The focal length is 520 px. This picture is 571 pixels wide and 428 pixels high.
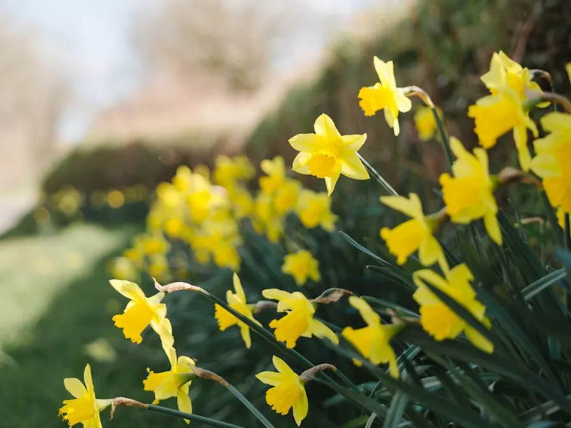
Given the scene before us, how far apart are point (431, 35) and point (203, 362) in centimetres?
139

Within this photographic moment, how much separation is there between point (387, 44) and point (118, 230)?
420cm

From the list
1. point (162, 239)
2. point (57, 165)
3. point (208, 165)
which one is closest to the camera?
point (162, 239)

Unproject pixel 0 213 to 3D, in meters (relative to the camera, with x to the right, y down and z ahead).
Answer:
(-6.31, -0.01, 11.09)

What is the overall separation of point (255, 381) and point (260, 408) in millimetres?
69

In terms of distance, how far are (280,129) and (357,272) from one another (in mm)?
2738

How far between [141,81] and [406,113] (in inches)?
544

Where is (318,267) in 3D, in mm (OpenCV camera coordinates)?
(91, 149, 1449)

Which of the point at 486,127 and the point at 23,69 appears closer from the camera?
the point at 486,127

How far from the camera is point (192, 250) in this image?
2791mm

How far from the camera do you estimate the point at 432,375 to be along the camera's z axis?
730 mm

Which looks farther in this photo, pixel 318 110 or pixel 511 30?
pixel 318 110

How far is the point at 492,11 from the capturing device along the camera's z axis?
158 cm

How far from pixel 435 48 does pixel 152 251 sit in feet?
4.58

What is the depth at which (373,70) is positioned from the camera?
249 cm

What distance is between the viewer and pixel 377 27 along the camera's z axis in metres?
2.62

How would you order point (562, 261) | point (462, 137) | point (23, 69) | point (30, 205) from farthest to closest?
1. point (23, 69)
2. point (30, 205)
3. point (462, 137)
4. point (562, 261)

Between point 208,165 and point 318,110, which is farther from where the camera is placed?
point 208,165

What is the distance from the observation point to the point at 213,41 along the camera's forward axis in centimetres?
1272

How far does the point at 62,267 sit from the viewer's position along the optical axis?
3.86 metres

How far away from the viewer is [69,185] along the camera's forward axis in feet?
26.3

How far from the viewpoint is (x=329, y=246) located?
4.97 ft

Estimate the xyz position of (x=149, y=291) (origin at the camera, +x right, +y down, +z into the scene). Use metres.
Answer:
(-0.67, 0.38, 2.53)
